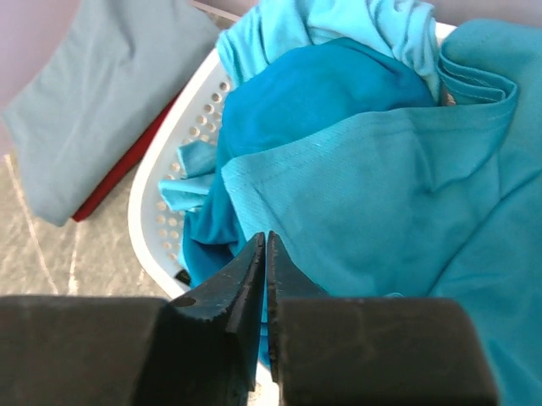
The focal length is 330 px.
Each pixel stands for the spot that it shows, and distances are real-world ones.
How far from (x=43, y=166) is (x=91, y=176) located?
0.057m

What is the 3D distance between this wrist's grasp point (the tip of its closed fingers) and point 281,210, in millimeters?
27

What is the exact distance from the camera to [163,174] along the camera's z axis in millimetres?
273

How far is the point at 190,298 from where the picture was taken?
79 mm

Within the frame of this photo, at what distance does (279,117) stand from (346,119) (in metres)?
0.045

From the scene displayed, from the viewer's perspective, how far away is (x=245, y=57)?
0.264 meters

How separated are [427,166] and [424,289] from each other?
0.267ft

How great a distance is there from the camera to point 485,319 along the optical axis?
0.205 meters

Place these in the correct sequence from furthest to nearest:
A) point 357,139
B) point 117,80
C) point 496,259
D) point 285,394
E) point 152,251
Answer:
point 117,80
point 152,251
point 496,259
point 357,139
point 285,394

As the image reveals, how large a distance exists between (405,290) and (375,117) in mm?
108

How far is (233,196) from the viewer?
0.554 feet

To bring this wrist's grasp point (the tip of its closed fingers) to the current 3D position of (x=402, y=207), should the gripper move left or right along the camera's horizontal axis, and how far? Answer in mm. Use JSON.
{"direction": "right", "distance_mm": 80}

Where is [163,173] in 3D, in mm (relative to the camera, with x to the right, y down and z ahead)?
(-94, -23, 273)

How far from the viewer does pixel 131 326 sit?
32 mm

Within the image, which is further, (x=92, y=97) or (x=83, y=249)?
(x=83, y=249)

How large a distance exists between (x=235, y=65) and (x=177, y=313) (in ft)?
0.866

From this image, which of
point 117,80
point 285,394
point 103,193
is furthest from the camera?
point 103,193

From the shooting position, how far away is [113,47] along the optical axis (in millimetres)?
368

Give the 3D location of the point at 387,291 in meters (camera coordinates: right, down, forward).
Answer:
(0.065, 0.053, 0.196)

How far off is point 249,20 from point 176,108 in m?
0.090

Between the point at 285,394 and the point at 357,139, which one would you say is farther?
the point at 357,139

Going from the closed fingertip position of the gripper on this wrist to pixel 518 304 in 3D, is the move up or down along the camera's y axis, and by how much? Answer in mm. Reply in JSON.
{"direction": "down", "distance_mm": 46}

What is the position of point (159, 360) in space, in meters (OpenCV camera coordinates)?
(-0.011, 0.015, 0.031)

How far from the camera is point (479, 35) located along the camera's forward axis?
0.626 feet

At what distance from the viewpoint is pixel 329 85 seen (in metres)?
0.217

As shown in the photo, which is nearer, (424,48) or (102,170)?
(424,48)

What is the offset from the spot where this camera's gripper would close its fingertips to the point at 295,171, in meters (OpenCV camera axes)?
(0.015, -0.035, 0.030)
